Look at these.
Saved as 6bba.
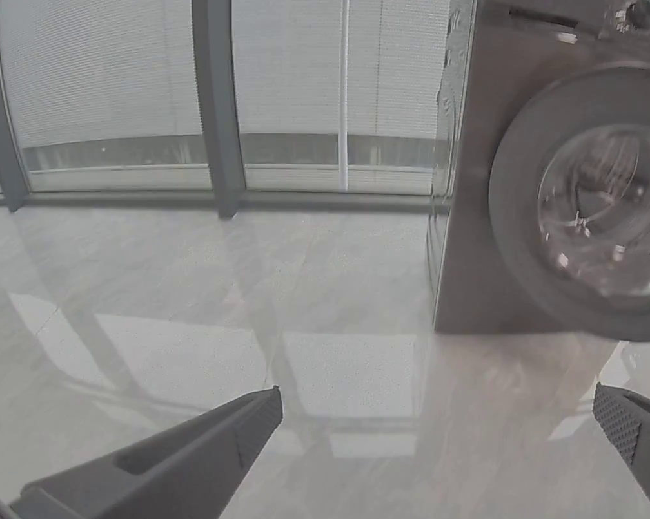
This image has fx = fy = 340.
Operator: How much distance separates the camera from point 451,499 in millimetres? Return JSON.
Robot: {"result_mm": 507}
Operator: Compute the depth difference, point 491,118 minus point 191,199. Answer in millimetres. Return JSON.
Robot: {"result_mm": -1060}
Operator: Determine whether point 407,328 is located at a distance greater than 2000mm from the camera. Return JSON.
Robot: {"result": false}
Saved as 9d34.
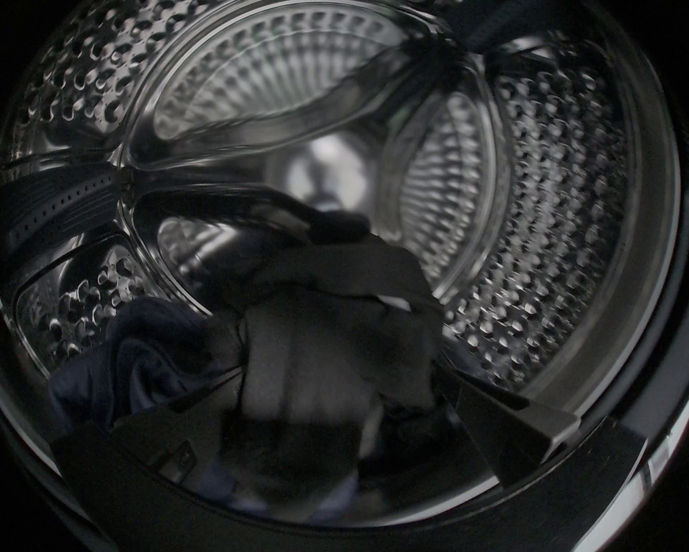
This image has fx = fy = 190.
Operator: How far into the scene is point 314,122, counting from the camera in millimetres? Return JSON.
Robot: {"result_mm": 126}
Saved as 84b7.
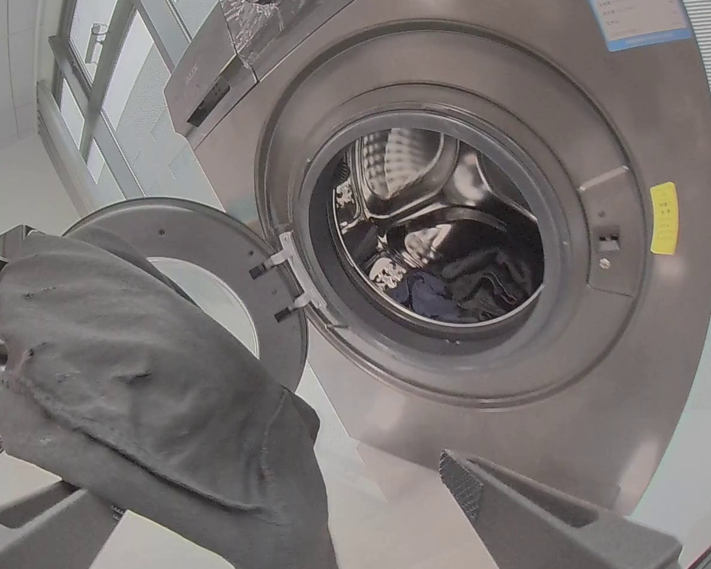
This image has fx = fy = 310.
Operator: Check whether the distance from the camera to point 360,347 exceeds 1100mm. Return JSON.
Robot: {"result": false}
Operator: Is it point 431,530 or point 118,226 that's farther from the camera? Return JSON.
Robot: {"result": "point 431,530"}
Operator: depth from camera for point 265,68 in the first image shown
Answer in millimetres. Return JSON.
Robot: {"result_mm": 1200}
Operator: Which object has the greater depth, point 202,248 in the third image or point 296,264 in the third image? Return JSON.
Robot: {"result": "point 296,264 in the third image"}
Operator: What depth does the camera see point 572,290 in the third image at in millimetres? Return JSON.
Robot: {"result_mm": 264}
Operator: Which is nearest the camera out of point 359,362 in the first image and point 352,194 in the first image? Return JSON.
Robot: {"result": "point 359,362 in the first image"}
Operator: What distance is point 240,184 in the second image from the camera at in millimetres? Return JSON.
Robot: {"result_mm": 147}
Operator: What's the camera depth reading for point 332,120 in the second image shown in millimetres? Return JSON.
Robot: {"result_mm": 128}
